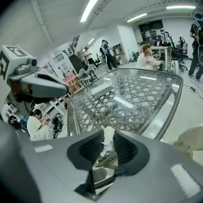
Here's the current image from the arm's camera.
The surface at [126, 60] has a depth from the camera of 115.1 inches.
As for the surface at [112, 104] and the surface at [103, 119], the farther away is the surface at [112, 104].
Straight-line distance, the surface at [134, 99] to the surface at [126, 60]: 151.7 inches.
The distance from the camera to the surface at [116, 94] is 12.2 inches.
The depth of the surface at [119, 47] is 105.4 inches.
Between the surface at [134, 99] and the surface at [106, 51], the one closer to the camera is the surface at [134, 99].
